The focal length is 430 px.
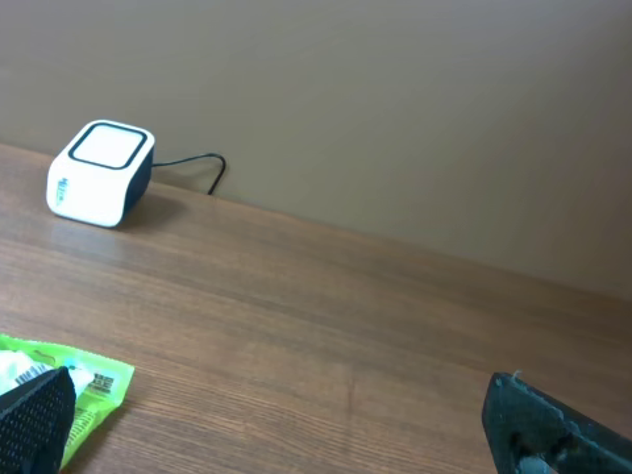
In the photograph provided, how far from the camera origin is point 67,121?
1.906 feet

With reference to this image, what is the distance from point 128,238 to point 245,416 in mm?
256

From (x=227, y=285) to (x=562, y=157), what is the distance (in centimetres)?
46.5

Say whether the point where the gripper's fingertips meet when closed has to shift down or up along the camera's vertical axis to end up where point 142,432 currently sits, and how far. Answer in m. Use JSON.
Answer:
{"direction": "down", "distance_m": 0.091}

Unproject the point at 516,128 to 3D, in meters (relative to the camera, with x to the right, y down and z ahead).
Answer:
(0.256, -0.140, 0.569)

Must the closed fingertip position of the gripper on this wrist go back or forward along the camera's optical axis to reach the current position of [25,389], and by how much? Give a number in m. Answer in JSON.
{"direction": "back", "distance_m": 0.019}

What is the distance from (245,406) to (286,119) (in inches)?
15.21

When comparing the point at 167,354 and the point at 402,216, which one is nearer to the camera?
the point at 167,354

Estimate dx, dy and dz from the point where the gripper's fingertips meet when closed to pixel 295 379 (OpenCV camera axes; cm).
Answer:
(-0.8, 8.0, 24.8)

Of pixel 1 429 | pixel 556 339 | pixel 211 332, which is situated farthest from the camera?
pixel 556 339

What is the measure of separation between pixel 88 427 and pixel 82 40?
1.655 ft

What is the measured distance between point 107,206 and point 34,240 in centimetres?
8.0

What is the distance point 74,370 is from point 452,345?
34.5 centimetres

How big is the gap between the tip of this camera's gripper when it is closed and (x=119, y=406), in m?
0.231

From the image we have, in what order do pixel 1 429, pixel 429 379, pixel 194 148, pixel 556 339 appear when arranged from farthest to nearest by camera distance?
pixel 194 148, pixel 556 339, pixel 429 379, pixel 1 429

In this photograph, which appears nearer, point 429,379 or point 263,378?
point 263,378

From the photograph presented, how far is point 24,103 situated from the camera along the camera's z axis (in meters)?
0.571

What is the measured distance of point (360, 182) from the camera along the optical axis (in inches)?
23.87

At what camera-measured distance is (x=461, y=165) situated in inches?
23.27

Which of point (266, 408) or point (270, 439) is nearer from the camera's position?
point (270, 439)

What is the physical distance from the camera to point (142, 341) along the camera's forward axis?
0.332 metres

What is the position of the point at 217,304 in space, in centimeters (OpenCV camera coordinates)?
(-9.3, 6.4, 39.8)

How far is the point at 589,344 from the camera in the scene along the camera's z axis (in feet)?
1.714

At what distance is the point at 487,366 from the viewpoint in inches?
16.87

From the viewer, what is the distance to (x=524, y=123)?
22.26 inches

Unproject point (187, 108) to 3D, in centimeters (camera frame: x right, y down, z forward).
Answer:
(-17.5, -17.5, 56.8)

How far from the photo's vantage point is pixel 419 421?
1.117 feet
